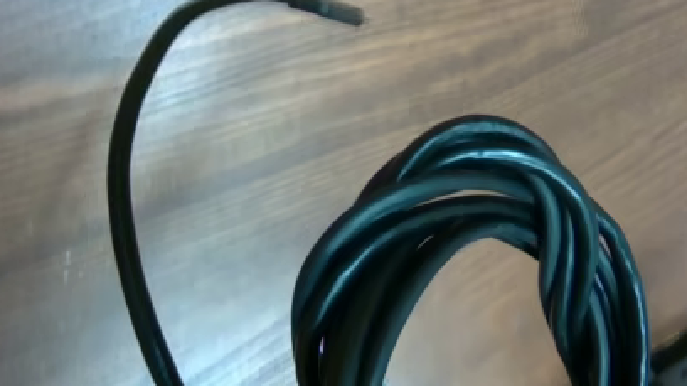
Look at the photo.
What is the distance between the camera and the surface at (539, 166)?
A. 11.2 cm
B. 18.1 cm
A. 11.2 cm

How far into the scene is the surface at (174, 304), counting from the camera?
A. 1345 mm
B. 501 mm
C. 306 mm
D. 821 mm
C. 306 mm

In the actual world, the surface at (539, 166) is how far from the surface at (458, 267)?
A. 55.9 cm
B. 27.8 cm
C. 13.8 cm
B. 27.8 cm

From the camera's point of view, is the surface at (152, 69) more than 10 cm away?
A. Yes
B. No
A. Yes

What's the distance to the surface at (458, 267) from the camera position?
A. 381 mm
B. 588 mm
A. 381 mm

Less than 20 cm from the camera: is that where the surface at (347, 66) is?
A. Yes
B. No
B. No

